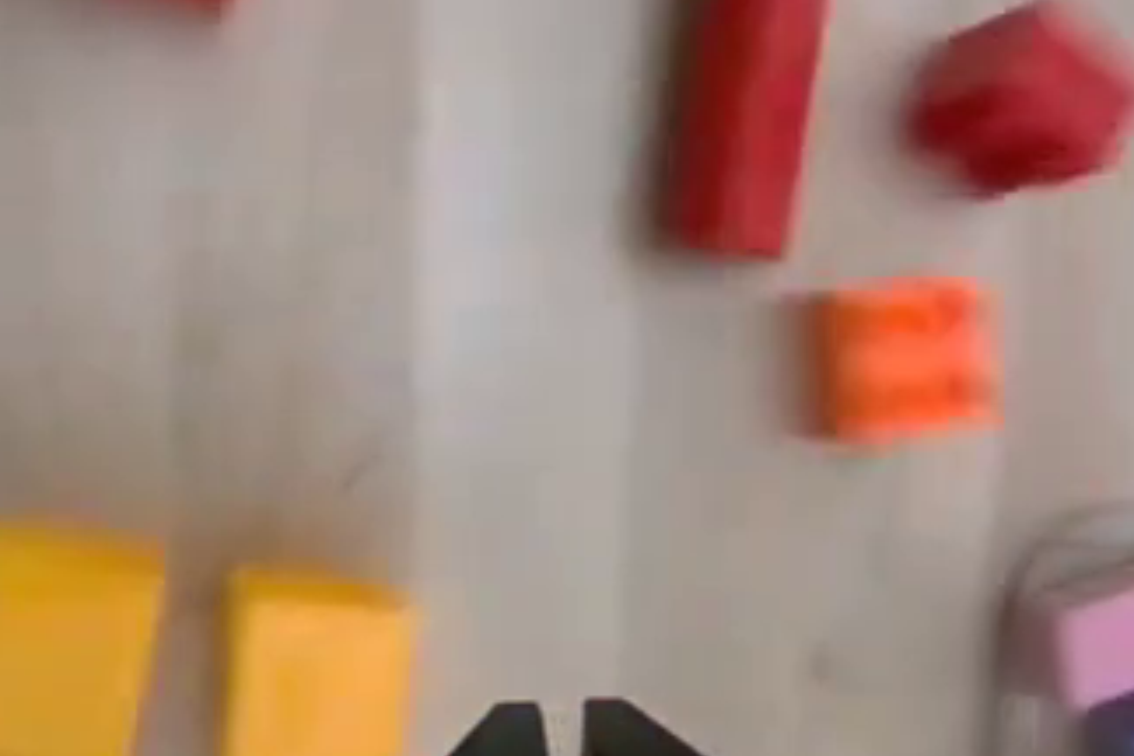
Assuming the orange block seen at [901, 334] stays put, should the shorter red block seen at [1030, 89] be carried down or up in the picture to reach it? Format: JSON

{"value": "down"}

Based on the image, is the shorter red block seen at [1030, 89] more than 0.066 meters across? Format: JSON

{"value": false}

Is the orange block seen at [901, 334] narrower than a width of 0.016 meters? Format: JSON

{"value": false}

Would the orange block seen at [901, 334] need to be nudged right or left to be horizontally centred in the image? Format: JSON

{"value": "left"}

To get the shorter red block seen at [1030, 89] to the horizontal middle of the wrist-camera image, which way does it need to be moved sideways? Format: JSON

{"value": "left"}

